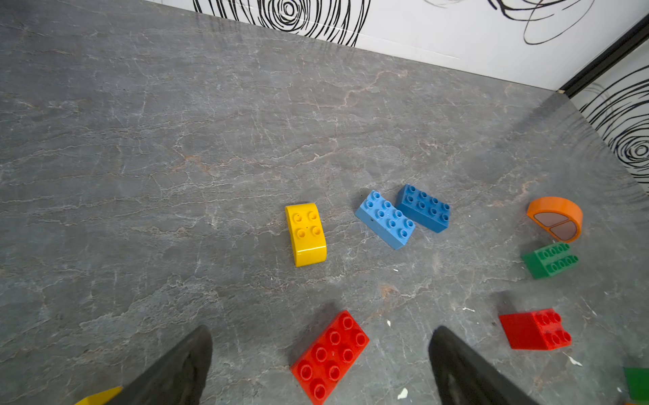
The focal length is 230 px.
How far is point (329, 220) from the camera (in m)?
0.262
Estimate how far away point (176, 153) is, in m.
0.254
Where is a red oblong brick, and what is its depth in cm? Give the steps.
Location: (330, 353)
Opposite edges: (313, 342), (346, 371)
Span in pixels = √((346 − 313)² + (371 − 342)²) = 44 px
Actual span ≈ 3.4 cm
Depth = focal length × actual span / span in pixels = 230 × 3.4 / 44 = 17.8 cm
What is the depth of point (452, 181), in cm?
34.2
